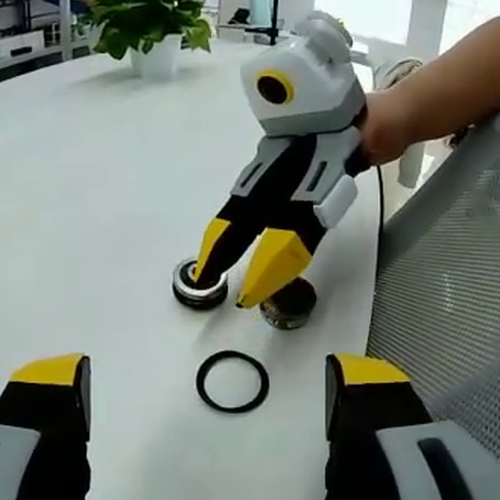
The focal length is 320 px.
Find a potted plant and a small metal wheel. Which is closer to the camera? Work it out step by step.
Potted plant: at (145, 17), depth ~ 70.5 cm
Small metal wheel: at (202, 298), depth ~ 22.7 cm
Depths: 22.7 < 70.5
Closer to the camera: small metal wheel
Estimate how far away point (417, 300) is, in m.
0.24
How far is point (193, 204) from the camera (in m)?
0.35
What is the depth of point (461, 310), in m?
0.19
